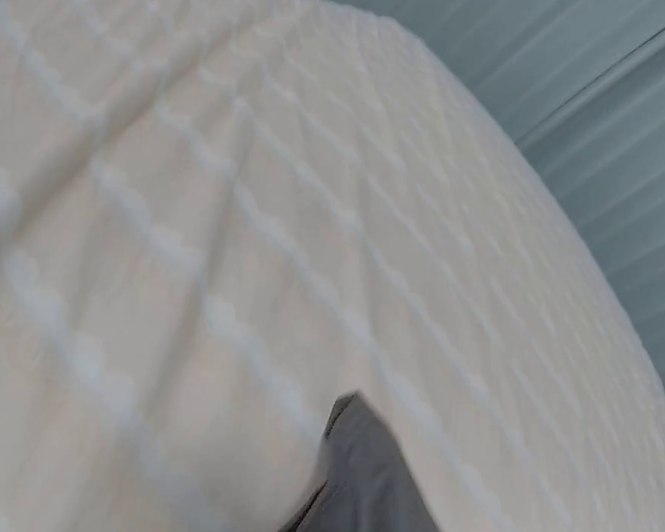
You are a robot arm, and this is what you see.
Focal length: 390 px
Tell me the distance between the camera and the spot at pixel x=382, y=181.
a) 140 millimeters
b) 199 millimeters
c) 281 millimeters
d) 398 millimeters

d) 398 millimeters

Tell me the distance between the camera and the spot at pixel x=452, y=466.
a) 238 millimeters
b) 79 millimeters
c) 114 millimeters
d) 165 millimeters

a) 238 millimeters

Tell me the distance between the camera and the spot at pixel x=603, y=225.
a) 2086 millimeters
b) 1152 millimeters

b) 1152 millimeters

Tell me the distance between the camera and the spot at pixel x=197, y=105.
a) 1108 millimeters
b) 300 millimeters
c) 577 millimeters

b) 300 millimeters

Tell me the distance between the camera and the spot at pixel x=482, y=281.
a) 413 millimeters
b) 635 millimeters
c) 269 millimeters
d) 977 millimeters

a) 413 millimeters

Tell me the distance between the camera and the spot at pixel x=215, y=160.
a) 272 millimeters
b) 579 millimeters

a) 272 millimeters

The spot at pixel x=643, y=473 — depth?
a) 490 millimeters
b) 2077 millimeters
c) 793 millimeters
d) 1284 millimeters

a) 490 millimeters

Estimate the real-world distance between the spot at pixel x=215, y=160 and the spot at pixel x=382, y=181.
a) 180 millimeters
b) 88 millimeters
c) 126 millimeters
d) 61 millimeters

a) 180 millimeters

